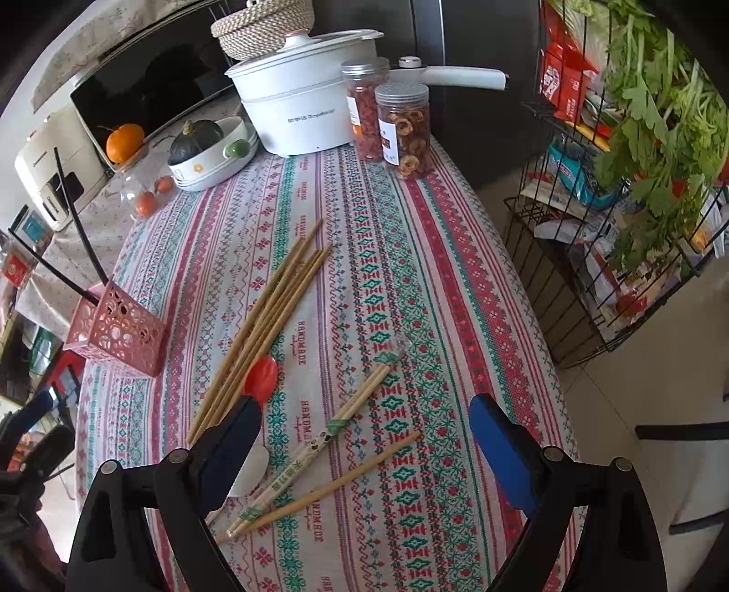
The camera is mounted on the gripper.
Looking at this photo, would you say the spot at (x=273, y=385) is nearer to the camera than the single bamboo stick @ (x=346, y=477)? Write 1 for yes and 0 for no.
0
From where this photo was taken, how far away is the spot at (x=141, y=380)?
approx. 23.7cm
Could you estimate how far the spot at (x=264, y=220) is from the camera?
approx. 31.2cm
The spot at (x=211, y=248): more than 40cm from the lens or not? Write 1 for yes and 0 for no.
0
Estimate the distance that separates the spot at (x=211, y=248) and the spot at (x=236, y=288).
approx. 9.1cm
